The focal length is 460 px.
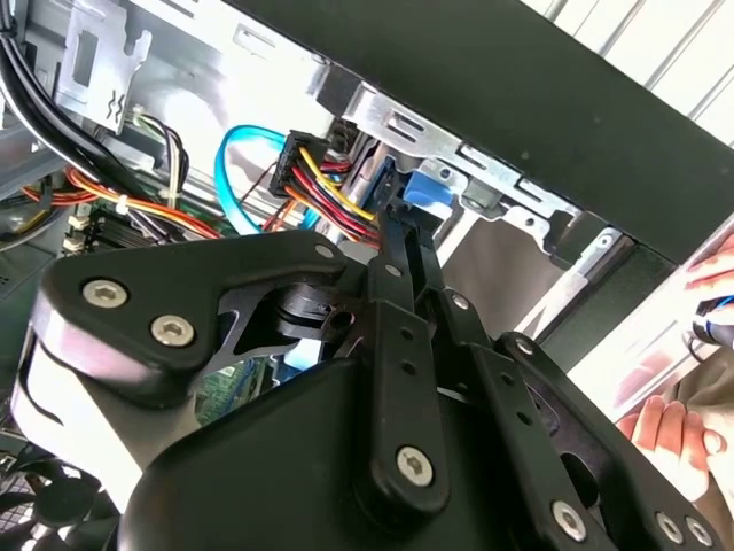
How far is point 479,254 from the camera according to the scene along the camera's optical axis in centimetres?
28.4

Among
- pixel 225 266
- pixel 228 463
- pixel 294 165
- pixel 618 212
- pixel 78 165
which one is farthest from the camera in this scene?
pixel 78 165

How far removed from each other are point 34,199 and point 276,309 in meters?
0.24

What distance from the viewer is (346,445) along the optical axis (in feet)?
0.23

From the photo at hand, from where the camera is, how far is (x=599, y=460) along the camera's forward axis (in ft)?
0.30

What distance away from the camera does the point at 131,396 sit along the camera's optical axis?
0.07 meters

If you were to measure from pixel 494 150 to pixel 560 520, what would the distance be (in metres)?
0.10

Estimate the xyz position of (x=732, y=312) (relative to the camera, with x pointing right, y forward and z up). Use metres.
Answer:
(0.266, 0.326, -0.029)

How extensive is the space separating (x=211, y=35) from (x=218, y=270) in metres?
0.07

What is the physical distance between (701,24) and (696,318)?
0.694ft

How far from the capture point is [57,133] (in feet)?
0.63

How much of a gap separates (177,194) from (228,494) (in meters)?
0.23

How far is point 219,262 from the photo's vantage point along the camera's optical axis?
0.296ft

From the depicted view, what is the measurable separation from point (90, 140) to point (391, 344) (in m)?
0.19

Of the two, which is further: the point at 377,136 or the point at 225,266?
the point at 377,136

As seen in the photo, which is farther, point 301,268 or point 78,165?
point 78,165

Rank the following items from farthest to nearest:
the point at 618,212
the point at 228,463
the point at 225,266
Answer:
the point at 618,212 > the point at 225,266 > the point at 228,463

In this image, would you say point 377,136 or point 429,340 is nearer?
point 429,340

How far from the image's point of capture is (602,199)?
138 millimetres

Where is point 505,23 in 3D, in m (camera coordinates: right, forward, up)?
(0.035, 0.114, 0.063)

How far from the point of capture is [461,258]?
307 mm

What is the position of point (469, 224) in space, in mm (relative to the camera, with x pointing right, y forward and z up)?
(38, 165, 18)

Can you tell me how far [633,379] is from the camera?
1.359 feet
